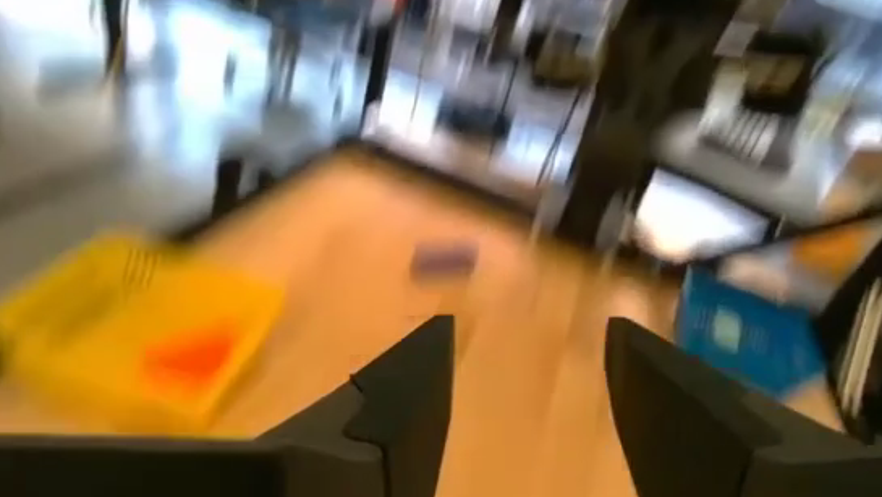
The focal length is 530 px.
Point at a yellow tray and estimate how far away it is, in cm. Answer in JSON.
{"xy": [128, 334], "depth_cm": 42.7}
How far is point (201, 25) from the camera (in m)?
3.473
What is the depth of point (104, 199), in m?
1.894
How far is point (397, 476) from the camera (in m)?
0.064
